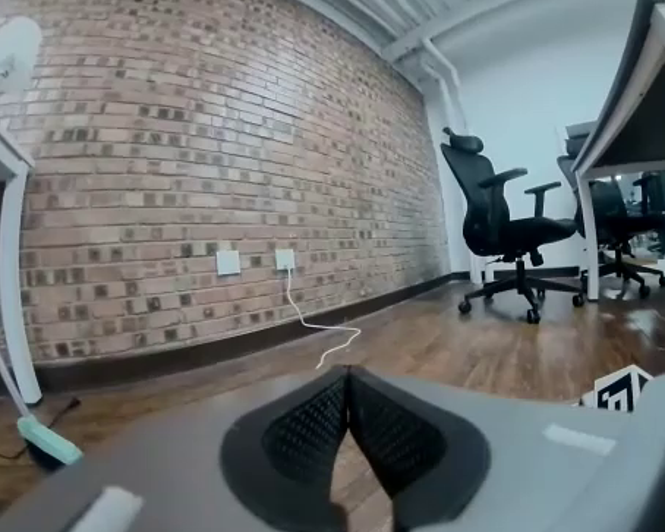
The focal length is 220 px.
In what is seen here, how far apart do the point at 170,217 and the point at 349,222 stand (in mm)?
907

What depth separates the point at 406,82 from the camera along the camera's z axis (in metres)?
1.98

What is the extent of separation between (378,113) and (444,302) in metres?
1.55

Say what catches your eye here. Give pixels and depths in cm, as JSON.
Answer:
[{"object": "brick wall", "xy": [172, 178], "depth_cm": 69.7}]

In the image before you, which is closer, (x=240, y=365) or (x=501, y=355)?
(x=501, y=355)

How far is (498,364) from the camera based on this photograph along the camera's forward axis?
0.53 m

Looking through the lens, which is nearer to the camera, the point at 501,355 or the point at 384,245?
the point at 501,355

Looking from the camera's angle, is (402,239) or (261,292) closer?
(261,292)

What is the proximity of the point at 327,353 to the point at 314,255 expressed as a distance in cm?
48.9

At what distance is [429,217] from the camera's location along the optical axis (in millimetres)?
2006

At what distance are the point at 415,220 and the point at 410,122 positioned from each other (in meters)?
1.08

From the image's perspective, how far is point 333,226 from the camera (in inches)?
47.33

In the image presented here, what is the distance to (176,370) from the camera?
2.224ft

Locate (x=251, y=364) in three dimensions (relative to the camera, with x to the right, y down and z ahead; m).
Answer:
(-0.307, 0.370, 0.777)

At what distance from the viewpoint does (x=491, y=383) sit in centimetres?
45.7

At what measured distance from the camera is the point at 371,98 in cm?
150.3

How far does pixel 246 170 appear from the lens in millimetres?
890

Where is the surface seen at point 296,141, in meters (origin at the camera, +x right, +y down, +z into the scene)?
(-0.194, -0.653, 1.060)
